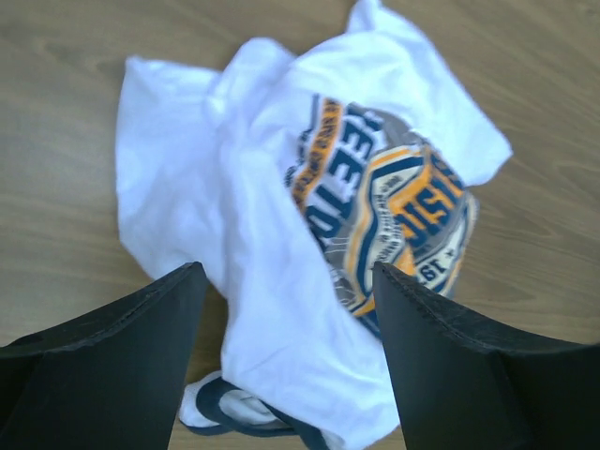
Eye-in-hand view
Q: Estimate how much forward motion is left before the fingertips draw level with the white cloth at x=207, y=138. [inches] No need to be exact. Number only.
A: 5
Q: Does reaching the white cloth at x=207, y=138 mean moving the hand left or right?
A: left
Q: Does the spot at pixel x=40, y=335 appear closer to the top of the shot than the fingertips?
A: no
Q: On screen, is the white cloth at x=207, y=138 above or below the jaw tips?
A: above
